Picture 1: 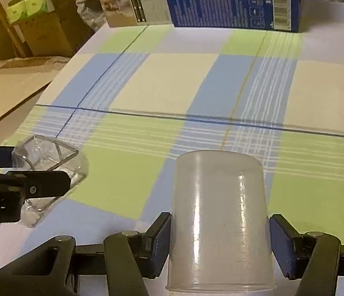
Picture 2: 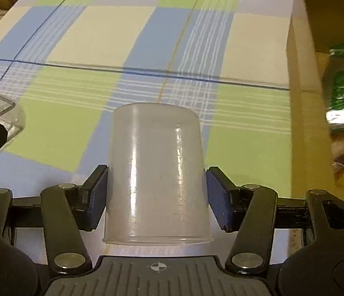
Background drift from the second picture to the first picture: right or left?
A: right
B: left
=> A
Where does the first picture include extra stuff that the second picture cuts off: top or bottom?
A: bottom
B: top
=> B
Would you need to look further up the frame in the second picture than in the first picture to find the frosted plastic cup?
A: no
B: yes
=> B
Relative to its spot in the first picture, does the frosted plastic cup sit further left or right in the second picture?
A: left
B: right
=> A
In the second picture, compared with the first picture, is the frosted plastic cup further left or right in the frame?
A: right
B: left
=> B
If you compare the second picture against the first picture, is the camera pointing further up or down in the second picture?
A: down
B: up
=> A
